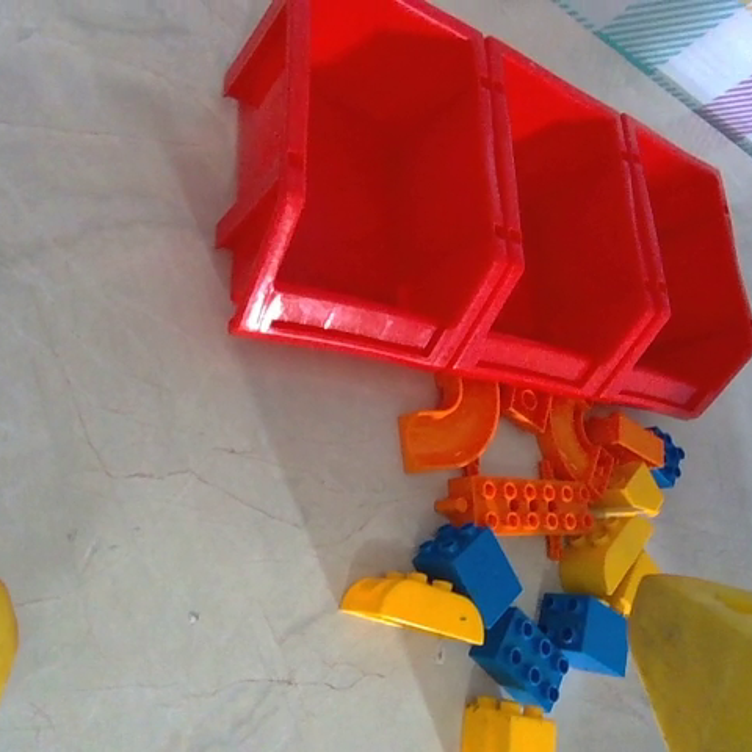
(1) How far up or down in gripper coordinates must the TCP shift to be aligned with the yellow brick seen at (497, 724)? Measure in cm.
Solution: 20.9 down
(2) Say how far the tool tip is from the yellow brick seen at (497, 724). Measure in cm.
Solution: 25.8
